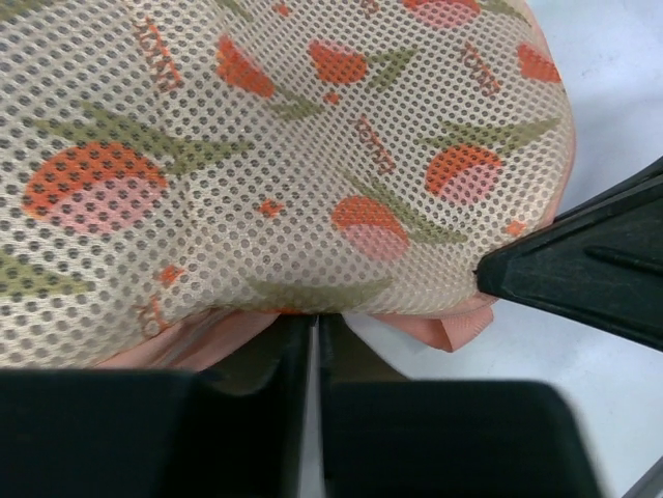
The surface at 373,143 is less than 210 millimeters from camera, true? yes
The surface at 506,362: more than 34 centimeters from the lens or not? no
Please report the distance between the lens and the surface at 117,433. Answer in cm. Depth: 3.1 centimeters.
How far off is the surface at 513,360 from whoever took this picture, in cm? 21.6 centimeters, roughly.
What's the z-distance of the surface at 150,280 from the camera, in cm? That's 10.1 centimeters.
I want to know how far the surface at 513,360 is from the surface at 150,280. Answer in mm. Around 191 millimeters, point to point.
